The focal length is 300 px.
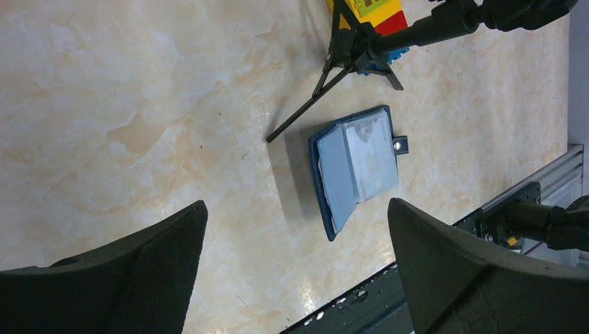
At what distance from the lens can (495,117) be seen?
0.489 metres

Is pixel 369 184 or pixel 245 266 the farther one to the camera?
pixel 369 184

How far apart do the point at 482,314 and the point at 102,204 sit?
0.255m

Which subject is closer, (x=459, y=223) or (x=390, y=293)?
(x=390, y=293)

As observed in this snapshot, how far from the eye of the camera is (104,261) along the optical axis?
76mm

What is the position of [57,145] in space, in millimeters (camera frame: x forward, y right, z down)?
(214, -174, -16)

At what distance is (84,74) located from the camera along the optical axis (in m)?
0.217

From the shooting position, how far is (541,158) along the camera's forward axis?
1.922ft

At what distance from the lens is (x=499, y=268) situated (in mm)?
68

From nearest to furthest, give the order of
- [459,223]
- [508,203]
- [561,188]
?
[459,223], [508,203], [561,188]

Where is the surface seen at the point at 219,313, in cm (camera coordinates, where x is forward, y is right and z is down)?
(29.2, -7.8, 14.3)

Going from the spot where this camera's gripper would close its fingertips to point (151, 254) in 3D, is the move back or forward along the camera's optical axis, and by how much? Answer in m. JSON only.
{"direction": "back", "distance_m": 0.057}

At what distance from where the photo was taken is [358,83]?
1.119ft

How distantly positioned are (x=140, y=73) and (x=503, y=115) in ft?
1.762

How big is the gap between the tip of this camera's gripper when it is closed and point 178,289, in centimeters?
6.4

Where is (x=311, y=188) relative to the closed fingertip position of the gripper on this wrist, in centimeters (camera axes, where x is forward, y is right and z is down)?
(17.8, 1.3, 0.4)

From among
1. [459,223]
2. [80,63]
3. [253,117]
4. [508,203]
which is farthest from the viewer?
[508,203]

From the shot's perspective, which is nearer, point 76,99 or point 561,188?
point 76,99

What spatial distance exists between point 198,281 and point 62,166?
5.74 inches

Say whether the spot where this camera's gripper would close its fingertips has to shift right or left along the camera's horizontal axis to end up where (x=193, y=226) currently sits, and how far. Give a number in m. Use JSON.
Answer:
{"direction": "left", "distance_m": 0.045}

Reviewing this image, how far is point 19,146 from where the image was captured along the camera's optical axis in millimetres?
204

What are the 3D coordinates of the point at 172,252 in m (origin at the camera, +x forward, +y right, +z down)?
(0.106, -0.045, 0.030)

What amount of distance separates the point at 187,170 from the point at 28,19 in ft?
0.477

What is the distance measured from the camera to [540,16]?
0.477 ft

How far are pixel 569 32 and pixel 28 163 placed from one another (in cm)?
84.8

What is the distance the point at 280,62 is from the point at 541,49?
1.731ft

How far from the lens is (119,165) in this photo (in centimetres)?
23.5
